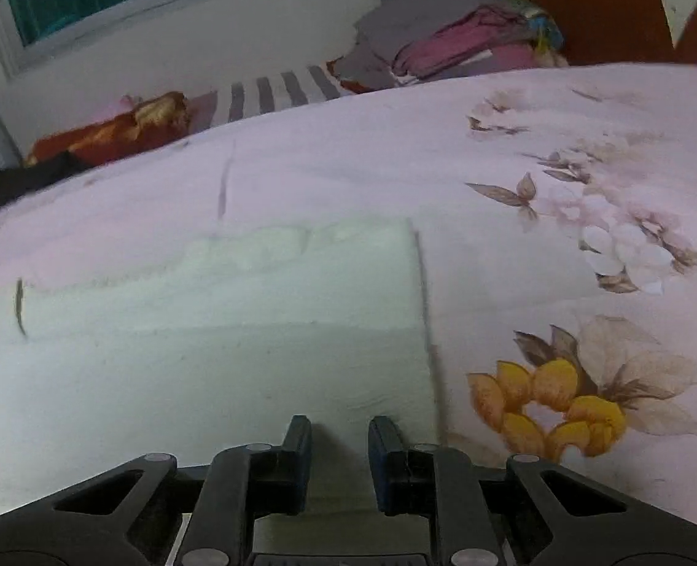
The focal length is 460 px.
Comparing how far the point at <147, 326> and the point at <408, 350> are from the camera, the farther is the point at <147, 326>.
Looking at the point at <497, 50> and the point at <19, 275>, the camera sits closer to the point at <19, 275>.
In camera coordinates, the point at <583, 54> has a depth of one hundred seven centimetres.
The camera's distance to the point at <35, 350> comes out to twenty-two centimetres.
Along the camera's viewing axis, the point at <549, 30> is one hundred eight centimetres out.
